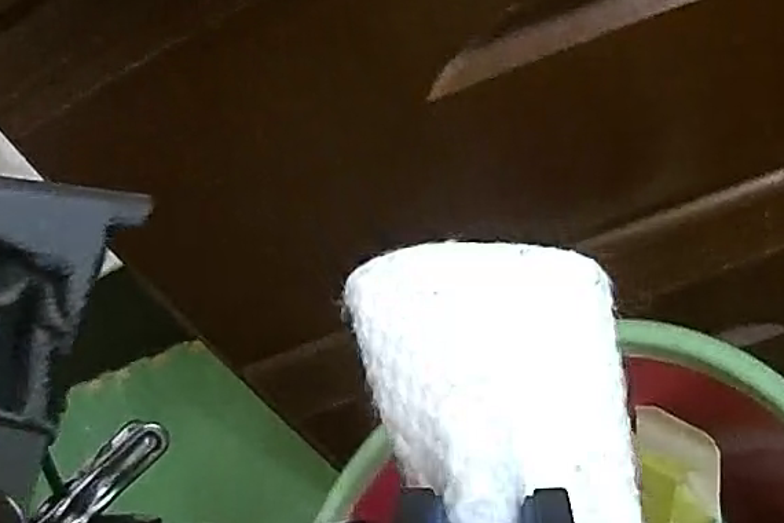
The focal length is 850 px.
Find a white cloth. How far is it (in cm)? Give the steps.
Location: (484, 344)
Edge pixels: (402, 472), (626, 410)
Apparent span = sqrt((626 - 402)**2 + (472 - 410)**2) = 232 px
Real span ~ 3.9 cm
Depth = focal length * real span / apparent span = 850 * 3.9 / 232 = 14.3 cm
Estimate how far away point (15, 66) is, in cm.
24.2
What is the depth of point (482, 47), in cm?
26.8
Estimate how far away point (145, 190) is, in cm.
29.0
